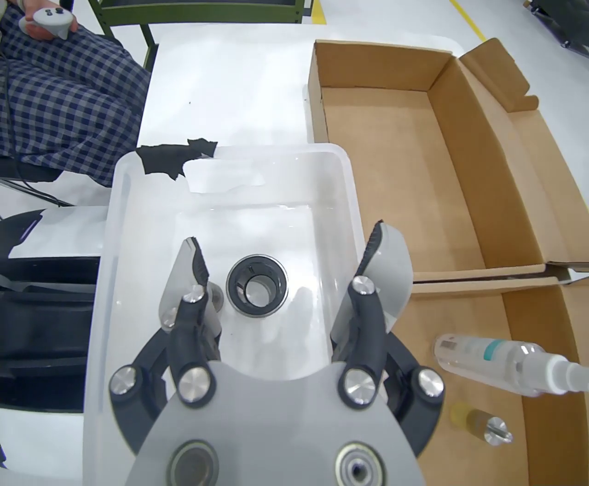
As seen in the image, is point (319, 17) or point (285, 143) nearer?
point (285, 143)

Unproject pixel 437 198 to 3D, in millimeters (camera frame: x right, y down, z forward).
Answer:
(204, -51, 296)

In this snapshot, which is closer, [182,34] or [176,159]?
[176,159]

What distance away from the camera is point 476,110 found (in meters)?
0.275

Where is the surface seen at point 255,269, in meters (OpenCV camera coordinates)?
(-0.030, 0.030, 0.192)

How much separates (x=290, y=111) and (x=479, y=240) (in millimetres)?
320

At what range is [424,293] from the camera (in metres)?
0.197

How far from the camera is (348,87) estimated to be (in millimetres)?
348

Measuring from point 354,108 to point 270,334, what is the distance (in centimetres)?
34.3

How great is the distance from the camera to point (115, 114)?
1.354ft

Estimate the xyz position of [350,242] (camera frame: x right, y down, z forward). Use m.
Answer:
(0.049, 0.006, 0.177)

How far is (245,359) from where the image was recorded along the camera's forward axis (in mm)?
226

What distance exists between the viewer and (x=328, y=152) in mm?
190

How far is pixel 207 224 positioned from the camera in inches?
10.36

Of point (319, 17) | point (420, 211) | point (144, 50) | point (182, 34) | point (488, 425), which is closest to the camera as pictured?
point (488, 425)

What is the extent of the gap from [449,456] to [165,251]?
0.379m

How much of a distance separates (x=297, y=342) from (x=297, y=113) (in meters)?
0.315

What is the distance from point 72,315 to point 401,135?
30.83 inches

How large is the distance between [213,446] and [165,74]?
46.7 cm

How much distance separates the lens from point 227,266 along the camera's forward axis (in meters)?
0.251

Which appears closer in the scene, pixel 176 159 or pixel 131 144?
pixel 176 159

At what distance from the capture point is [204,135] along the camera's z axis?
1.013 feet

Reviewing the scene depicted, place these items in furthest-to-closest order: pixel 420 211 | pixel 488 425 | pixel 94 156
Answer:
pixel 94 156 > pixel 420 211 > pixel 488 425
